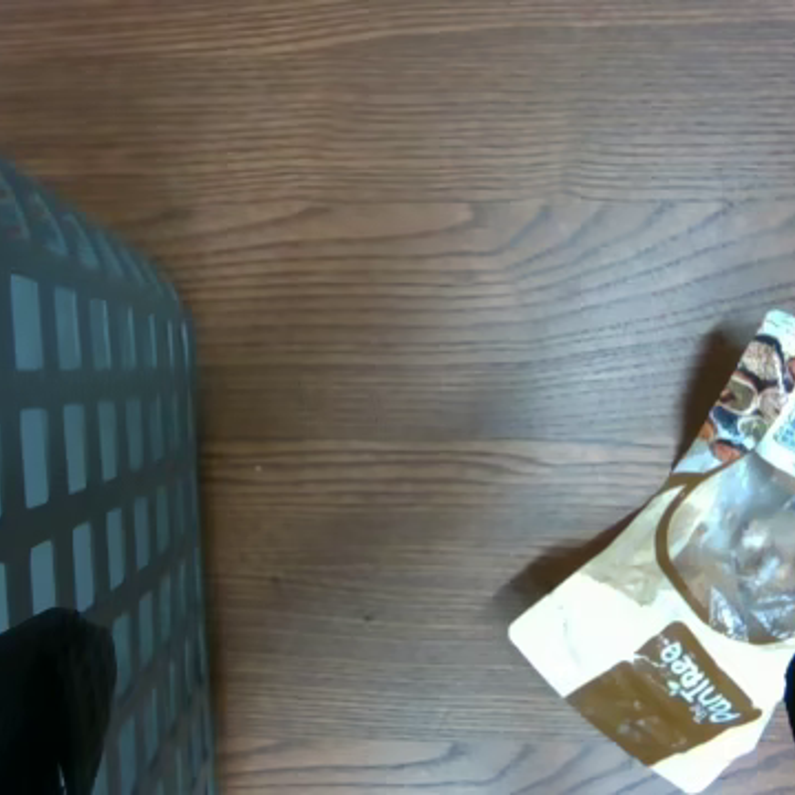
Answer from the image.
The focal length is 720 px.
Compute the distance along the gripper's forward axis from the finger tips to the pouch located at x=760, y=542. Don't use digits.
Twenty-one centimetres.
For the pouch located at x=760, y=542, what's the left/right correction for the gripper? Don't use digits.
Right: fifteen centimetres.
